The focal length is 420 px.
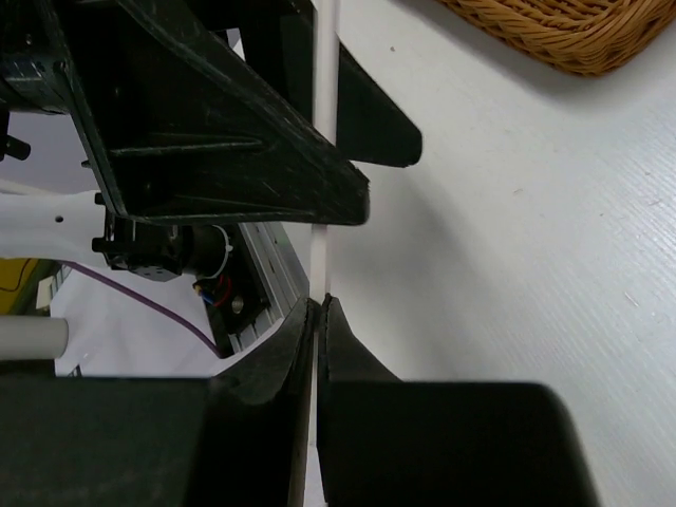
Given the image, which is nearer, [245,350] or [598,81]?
[598,81]

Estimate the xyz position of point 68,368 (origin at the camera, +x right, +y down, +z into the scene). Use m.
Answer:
(-0.527, 0.211, 0.798)

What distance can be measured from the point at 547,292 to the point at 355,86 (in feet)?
0.673

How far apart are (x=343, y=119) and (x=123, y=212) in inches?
3.57

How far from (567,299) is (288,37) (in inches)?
9.27

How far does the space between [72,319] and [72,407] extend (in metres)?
0.953

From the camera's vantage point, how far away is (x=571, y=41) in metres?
0.238

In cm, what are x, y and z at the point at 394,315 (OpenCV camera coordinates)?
(4.8, 4.8, 35.7)

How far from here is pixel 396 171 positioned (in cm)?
37.9

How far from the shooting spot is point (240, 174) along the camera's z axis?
130 millimetres

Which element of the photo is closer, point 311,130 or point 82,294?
point 311,130

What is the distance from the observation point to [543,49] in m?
0.288

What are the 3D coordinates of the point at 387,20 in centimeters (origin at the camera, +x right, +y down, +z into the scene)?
(4.9, -24.2, 41.4)

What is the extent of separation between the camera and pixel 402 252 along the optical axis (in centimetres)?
36.1

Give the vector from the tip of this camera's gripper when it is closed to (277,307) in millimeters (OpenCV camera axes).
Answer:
(-60, 35, 300)

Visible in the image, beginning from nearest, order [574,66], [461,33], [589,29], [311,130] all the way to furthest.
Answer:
1. [311,130]
2. [589,29]
3. [574,66]
4. [461,33]

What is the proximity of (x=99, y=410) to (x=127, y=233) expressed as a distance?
1.330 feet

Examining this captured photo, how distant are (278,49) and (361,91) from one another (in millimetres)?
39

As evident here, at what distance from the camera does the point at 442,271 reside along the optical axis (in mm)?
335

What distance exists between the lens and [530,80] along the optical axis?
0.313 meters

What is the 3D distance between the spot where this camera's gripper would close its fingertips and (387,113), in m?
0.078

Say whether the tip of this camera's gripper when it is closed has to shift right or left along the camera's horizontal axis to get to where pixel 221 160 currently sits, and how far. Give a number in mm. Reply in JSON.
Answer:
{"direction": "left", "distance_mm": 30}

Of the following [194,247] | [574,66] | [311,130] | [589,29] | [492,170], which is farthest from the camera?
[194,247]

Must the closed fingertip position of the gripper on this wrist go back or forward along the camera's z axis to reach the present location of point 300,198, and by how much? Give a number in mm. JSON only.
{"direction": "back", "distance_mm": 24}

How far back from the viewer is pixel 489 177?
0.322 meters

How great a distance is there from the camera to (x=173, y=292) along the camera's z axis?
588mm

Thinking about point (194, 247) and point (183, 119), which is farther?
point (194, 247)
